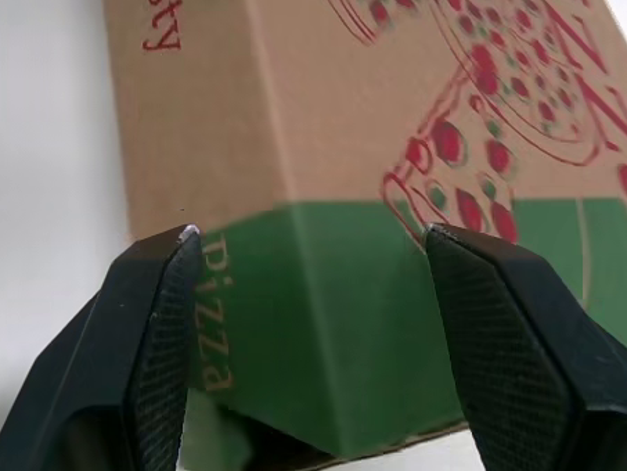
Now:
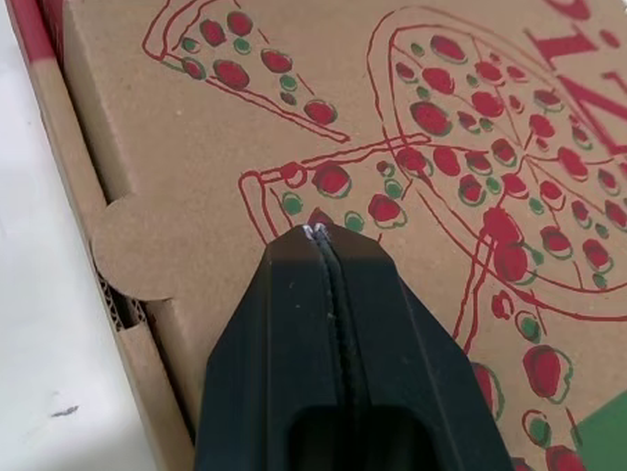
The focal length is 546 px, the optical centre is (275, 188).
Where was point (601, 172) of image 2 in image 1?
[559, 69]
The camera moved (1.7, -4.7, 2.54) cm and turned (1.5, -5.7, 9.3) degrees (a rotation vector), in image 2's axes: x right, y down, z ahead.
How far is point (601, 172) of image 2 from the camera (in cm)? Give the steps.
In image 1: (559, 69)
Lens distortion: small
Corrected for the turn = (559, 69) rotated by (-1.5, 5.7, -9.3) degrees = (606, 26)
Disparity in y = 26 - 172 = -146 px
Pixels from centre = 26 - 188 = -162 px
Depth = (focal length * move down - pixels from centre * move ahead) / disparity = (546 * (-4.7) - (-162) * 2.54) / (-146) = (-2566.2 - (-411.48)) / (-146) = -2154.72 / (-146) = 14.8 cm
